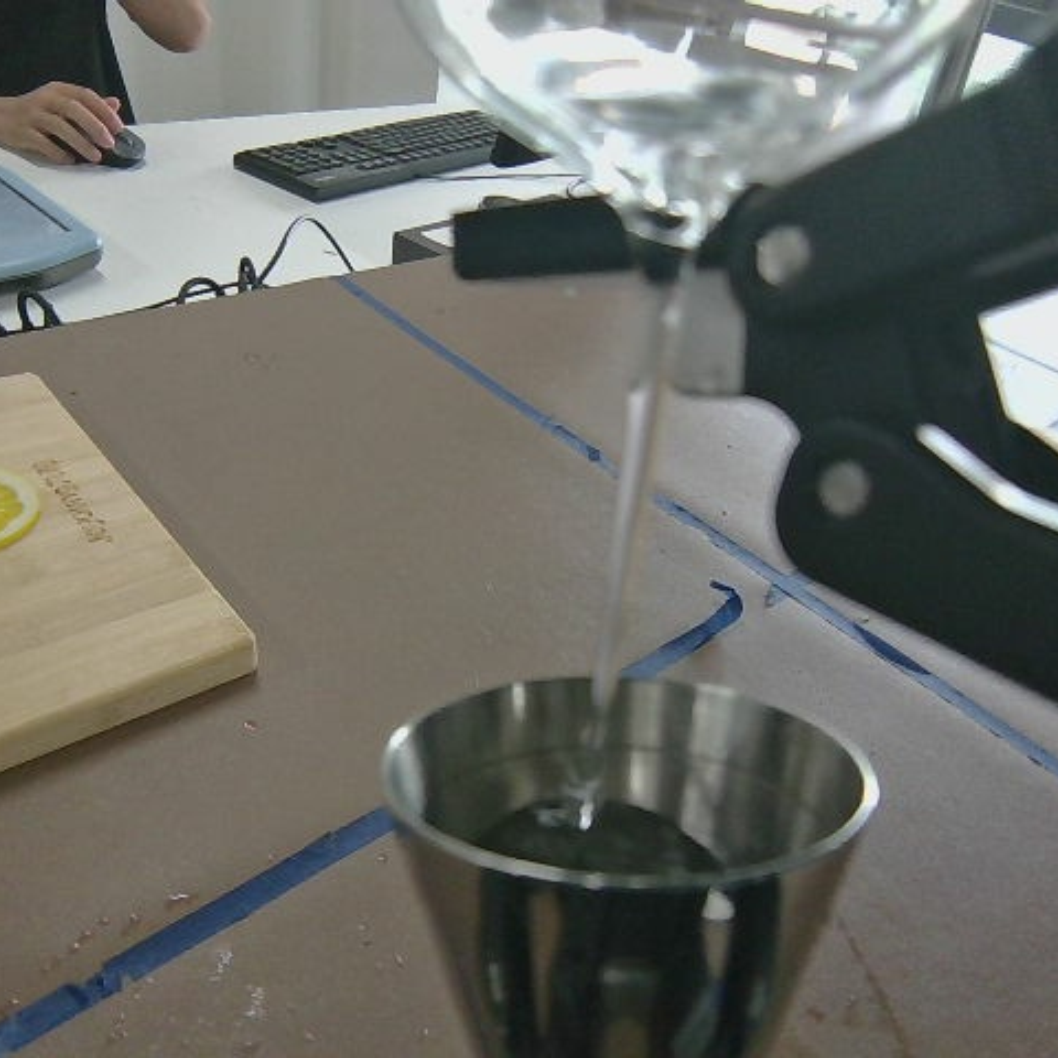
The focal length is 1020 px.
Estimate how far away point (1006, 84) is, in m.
0.075
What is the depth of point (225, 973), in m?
0.301
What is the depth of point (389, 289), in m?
0.713
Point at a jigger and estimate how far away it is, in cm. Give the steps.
Pixel: (600, 948)
Opposite edges: (411, 868), (843, 868)
Apparent size = 843 − 411 = 432 px
Real size ≈ 7.0 cm
Depth = focal length × real size ÷ apparent size = 1020 × 7.0 ÷ 432 = 16.5 cm
